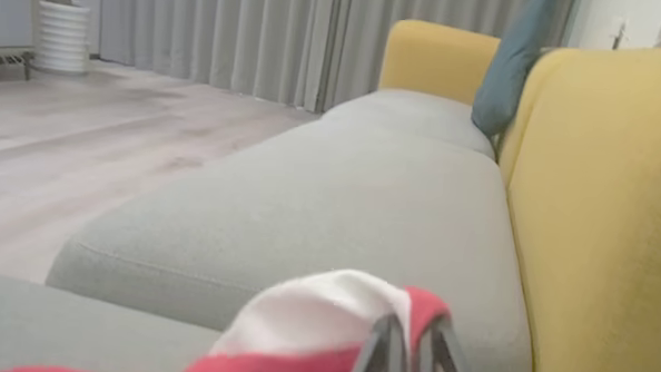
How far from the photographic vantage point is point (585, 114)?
783 millimetres

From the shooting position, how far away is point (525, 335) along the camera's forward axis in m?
0.603

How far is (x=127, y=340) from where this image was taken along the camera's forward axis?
402 mm

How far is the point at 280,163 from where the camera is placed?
0.977m

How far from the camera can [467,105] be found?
273.7 centimetres

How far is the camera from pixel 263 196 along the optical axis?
0.777 m

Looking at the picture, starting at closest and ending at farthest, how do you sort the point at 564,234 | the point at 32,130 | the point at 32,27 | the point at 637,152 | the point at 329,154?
the point at 637,152, the point at 564,234, the point at 329,154, the point at 32,130, the point at 32,27

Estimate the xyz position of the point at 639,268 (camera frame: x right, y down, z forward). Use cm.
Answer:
(27.0, 6.9, 44.7)

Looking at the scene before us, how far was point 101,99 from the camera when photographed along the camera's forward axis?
2982mm

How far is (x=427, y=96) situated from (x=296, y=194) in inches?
70.43

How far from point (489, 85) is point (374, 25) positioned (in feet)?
6.487

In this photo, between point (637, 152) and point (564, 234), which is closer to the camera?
point (637, 152)

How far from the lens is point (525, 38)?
67.35 inches

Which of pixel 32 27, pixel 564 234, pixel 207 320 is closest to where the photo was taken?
pixel 207 320

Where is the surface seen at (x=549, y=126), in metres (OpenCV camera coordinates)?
(0.432, -0.120, 1.079)

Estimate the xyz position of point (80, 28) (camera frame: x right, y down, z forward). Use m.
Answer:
(-1.342, -0.833, 3.373)

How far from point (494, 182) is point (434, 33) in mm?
1693

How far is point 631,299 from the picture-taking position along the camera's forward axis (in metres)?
0.450

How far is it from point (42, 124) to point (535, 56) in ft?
6.053

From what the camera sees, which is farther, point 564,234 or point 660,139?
point 564,234

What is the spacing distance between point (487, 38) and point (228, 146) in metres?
1.357

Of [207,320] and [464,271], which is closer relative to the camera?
[207,320]

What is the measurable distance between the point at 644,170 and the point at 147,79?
3.624 metres
